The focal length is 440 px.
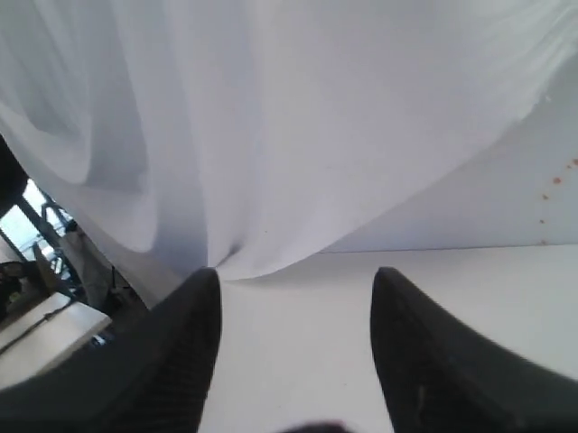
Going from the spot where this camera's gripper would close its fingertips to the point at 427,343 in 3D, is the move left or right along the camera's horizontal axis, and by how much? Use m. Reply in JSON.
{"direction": "right", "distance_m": 0.023}

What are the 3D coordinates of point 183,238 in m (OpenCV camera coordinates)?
(-0.235, 0.091, 1.004)

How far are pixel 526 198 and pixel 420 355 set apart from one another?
0.457 metres

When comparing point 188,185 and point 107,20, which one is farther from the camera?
point 188,185

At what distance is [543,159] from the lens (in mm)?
439

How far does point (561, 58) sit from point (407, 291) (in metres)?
0.306

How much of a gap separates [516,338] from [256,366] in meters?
0.332

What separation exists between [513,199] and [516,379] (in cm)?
47.5

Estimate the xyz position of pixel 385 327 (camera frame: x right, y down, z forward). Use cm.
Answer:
(2.3, 3.1, 10.6)

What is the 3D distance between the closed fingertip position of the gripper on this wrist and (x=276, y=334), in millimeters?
554

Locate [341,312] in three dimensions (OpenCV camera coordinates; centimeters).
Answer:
(7.3, 15.5, 60.4)

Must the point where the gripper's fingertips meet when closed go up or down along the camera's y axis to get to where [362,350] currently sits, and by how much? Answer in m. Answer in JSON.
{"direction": "down", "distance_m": 0.140}

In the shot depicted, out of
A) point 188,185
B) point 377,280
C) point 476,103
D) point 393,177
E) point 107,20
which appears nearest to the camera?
point 377,280

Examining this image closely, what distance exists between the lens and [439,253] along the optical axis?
0.601 meters

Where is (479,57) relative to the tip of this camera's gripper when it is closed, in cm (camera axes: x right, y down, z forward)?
(14.4, -14.1, 22.1)

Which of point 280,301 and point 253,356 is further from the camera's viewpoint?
point 280,301

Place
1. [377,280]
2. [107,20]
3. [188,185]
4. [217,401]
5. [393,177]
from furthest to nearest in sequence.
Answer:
[188,185], [107,20], [217,401], [393,177], [377,280]

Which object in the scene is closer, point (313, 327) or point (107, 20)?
point (313, 327)

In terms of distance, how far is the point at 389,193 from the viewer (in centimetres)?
49.4

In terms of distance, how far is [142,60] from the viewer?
0.714 metres

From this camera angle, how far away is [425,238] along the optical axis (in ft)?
2.017

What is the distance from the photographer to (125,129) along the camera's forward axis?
3.018 feet

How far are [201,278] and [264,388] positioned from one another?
490 mm

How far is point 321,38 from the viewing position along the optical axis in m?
0.433

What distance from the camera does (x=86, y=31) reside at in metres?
0.783

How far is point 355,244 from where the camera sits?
2.406 feet

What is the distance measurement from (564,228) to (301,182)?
0.305m
